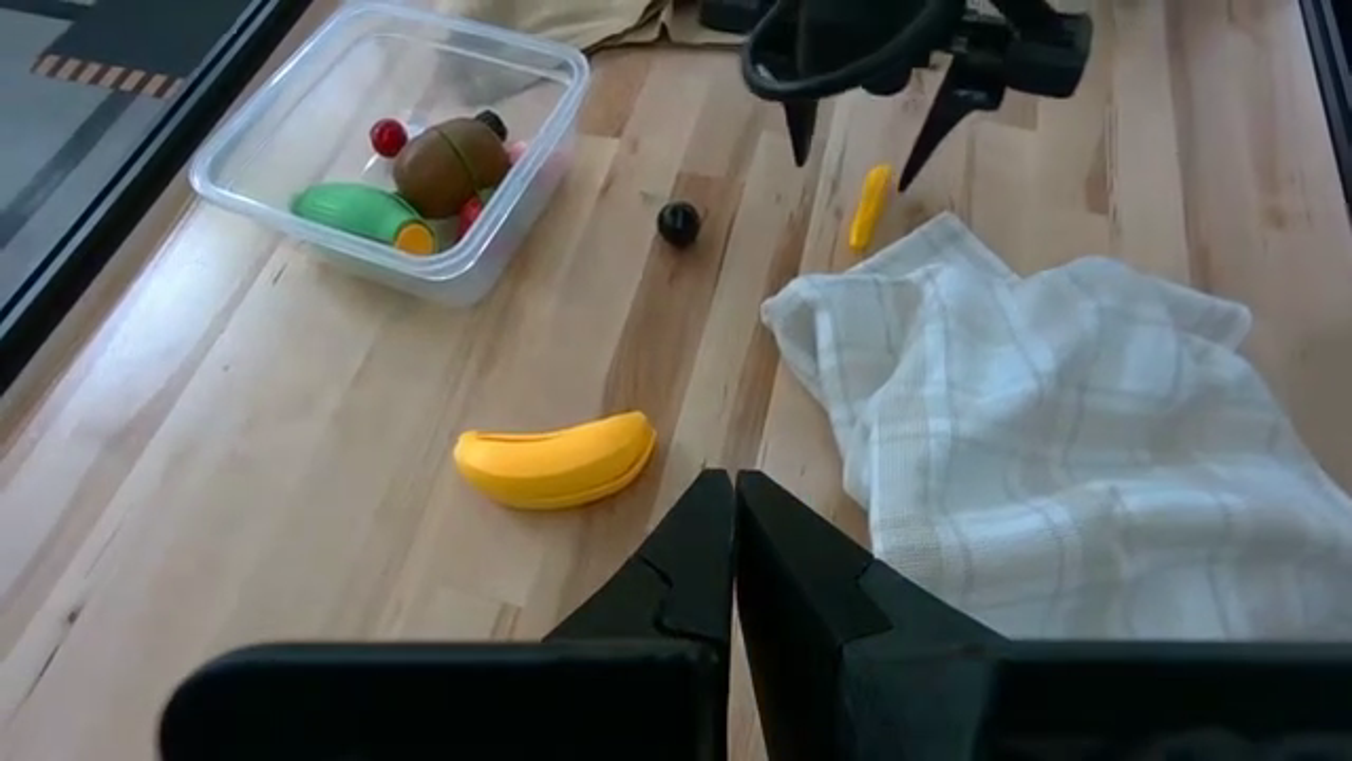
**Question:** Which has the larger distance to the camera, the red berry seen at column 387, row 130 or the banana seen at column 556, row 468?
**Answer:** The red berry.

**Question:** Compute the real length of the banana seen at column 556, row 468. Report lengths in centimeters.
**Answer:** Around 8.8 centimeters.

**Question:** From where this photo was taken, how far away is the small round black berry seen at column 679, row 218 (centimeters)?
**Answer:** Around 39.5 centimeters.

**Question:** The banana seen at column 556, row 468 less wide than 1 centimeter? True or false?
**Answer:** False.

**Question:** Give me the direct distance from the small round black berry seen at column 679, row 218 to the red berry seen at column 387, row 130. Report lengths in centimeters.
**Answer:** Around 19.3 centimeters.

